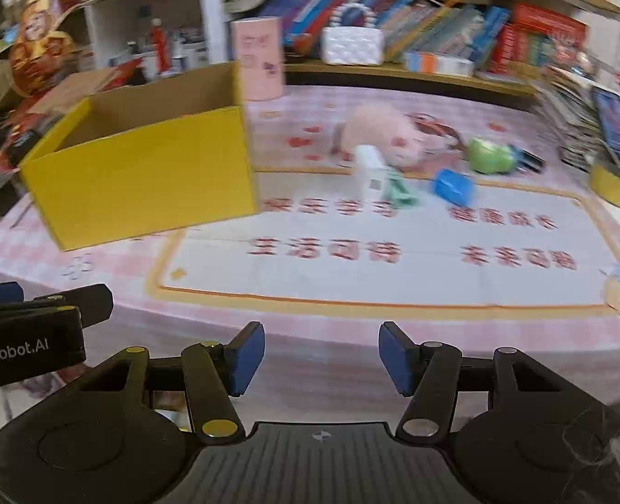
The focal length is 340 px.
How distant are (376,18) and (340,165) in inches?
18.17

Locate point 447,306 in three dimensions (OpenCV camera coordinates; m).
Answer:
(0.110, 0.045, 0.258)

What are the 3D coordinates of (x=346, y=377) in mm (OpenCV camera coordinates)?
(28, 98, 253)

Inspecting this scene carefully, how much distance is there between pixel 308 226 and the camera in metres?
0.334

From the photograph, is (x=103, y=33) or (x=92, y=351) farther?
(x=103, y=33)

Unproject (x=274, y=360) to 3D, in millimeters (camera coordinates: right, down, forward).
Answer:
(-28, 85, 261)

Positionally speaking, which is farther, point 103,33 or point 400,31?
point 103,33

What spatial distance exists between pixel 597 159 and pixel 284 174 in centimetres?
46.7

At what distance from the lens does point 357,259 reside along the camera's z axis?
300mm

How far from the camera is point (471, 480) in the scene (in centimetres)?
4.1

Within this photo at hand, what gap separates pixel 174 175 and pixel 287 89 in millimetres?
455

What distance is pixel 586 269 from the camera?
0.275 m

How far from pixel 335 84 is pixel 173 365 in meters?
0.740

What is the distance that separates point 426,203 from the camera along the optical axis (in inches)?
14.06

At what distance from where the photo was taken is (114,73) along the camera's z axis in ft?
2.183

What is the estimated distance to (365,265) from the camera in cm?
29.5

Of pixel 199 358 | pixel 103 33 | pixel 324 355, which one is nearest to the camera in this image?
pixel 199 358

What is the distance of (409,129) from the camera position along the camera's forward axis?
364 mm

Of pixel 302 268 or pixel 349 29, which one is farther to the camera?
pixel 349 29

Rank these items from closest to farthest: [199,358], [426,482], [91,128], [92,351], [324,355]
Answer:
[426,482] < [199,358] < [324,355] < [92,351] < [91,128]

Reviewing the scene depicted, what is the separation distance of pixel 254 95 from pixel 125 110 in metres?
0.264

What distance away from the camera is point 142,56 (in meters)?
0.788

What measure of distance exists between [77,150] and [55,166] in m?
0.033
